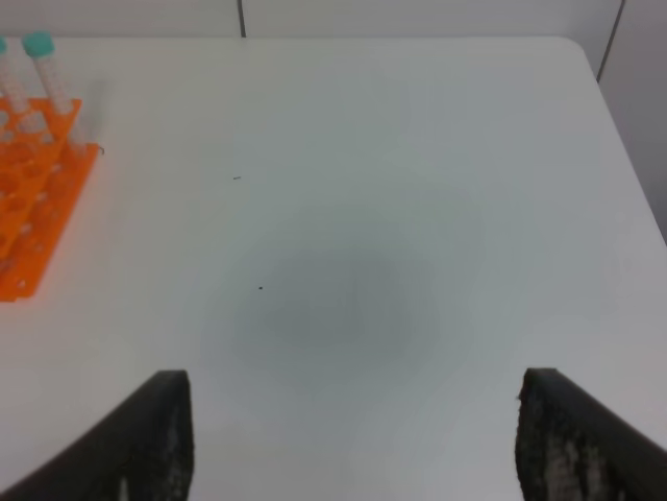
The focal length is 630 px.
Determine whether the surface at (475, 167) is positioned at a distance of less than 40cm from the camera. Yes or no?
No

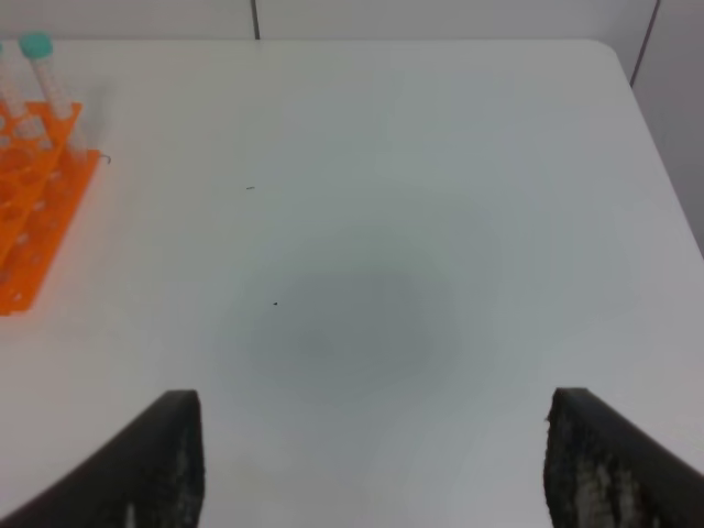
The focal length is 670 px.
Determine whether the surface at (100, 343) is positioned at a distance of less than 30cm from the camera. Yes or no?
No

